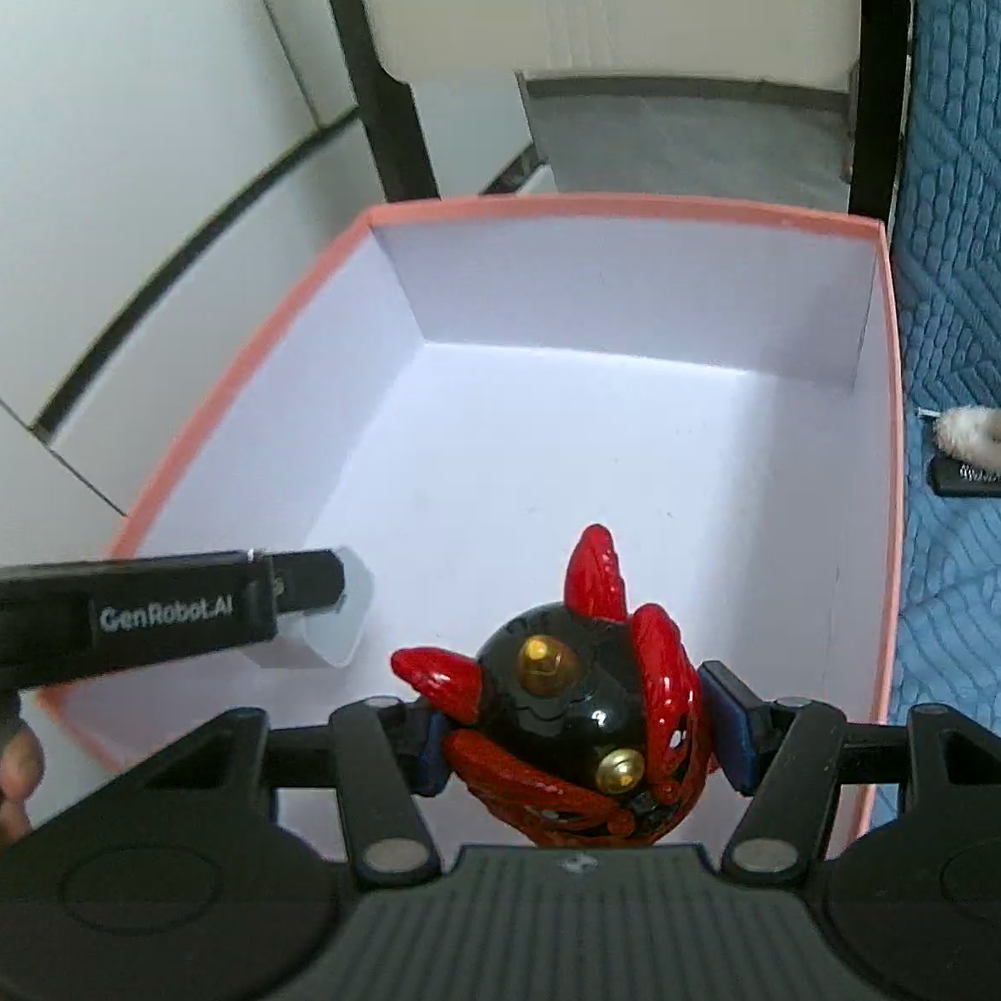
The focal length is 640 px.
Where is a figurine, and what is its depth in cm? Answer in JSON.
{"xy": [579, 713], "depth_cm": 10.3}
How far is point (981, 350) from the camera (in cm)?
30.2
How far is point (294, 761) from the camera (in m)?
0.09
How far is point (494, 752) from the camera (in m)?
0.10
